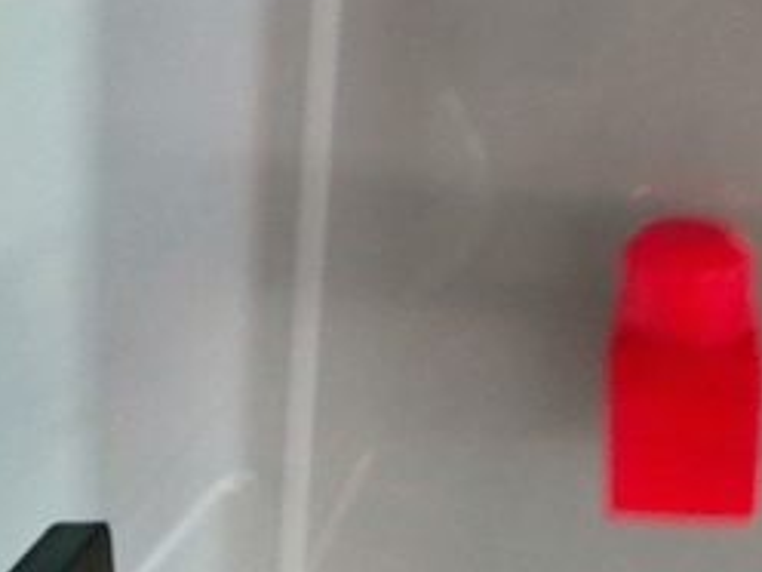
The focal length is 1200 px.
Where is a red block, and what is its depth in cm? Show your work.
Pixel: (686, 379)
Endpoints: (686, 216), (686, 521)
Span in pixels = 521 − 216 = 305 px
True span ≈ 6.1 cm
Depth = focal length × true span ÷ span in pixels = 1200 × 6.1 ÷ 305 = 24.0 cm
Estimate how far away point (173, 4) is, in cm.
25.1
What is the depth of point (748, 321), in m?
0.240
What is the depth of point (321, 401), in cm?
27.9
